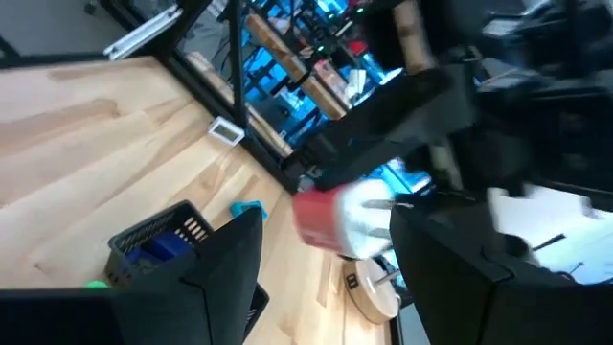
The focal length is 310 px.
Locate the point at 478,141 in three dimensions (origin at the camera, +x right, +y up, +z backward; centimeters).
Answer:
(8.8, 1.5, -15.8)

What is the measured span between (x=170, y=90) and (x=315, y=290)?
0.453 meters

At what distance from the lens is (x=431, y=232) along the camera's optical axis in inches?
3.24

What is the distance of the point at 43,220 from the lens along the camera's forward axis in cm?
29.0

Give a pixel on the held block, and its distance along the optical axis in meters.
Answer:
[341,220], 0.124 meters

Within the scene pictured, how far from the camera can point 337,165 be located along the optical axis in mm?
141

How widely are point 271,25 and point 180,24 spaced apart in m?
1.234

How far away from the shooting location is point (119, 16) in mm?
591

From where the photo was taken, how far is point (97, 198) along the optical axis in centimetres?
34.4

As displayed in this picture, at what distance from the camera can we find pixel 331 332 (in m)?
0.502

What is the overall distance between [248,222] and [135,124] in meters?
0.448

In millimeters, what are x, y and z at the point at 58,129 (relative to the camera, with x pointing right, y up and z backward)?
(-287, 47, -360)

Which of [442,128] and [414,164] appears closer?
[442,128]

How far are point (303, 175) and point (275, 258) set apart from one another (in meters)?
0.217

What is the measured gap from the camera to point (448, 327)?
74mm

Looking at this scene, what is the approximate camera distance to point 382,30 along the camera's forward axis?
18.3 cm

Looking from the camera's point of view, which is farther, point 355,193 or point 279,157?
point 279,157

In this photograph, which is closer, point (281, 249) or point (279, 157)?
point (281, 249)
